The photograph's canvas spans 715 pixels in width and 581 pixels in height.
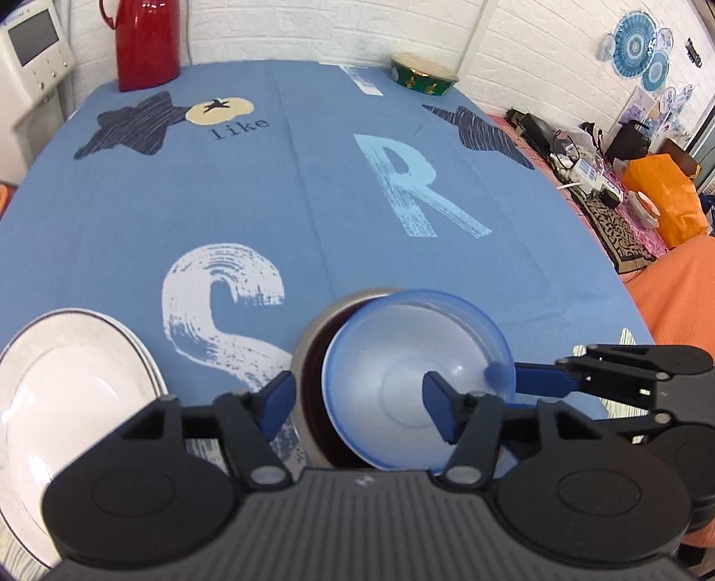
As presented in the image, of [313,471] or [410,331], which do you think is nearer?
[313,471]

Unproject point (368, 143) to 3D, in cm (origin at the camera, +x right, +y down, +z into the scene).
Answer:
(-0.2, -21.0, 42.5)

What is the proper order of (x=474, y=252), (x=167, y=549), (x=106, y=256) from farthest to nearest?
1. (x=474, y=252)
2. (x=106, y=256)
3. (x=167, y=549)

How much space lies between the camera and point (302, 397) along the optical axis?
0.578 ft

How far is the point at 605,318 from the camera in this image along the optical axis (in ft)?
1.152

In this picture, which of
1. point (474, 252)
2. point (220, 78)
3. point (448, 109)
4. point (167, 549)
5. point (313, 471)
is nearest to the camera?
point (167, 549)

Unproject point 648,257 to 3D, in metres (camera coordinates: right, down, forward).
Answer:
(0.797, -0.112, 0.700)

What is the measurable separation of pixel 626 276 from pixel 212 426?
86.0 centimetres

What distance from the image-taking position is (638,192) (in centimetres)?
78.5

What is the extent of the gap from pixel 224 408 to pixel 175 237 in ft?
0.792

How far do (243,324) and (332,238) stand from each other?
0.118 meters

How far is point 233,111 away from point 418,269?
0.365 meters

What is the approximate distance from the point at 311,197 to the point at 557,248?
32.7 cm

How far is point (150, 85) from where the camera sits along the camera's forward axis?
1.411 feet

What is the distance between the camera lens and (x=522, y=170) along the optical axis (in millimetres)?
509

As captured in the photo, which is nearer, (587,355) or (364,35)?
(587,355)

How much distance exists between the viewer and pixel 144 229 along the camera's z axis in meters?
0.261

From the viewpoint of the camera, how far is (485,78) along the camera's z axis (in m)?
0.756

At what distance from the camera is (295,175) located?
1.147 feet

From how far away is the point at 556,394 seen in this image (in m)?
0.161

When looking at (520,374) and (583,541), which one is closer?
(583,541)

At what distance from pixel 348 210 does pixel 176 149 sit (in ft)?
0.784

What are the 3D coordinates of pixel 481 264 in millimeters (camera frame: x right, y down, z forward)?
(119, -34, 339)
